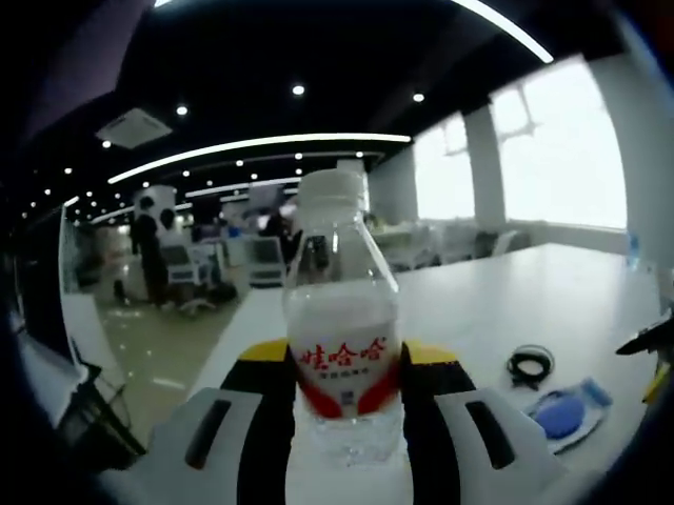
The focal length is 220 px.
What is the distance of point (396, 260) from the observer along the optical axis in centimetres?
293.9

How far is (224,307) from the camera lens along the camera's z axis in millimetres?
2729

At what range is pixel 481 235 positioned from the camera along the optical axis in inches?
88.61

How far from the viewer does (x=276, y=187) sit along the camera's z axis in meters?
3.16

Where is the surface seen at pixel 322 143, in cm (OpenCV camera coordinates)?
(-52.8, -235.7, 469.9)

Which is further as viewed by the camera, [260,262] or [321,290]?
[260,262]

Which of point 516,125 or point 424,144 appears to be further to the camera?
point 424,144

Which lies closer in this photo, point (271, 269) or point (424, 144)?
point (271, 269)

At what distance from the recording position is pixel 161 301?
7.720 ft

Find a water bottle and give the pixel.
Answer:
(343, 326)

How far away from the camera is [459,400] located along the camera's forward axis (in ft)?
0.17

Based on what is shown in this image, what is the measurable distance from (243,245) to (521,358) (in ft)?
8.58

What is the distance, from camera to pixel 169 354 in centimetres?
145.1

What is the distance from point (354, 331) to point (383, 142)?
18.590 feet

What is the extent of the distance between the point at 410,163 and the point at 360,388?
508.5cm

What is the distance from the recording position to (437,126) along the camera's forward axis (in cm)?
342.4

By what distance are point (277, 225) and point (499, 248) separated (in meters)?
2.15

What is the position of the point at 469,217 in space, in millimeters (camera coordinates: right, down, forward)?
(1932, -471, 3122)
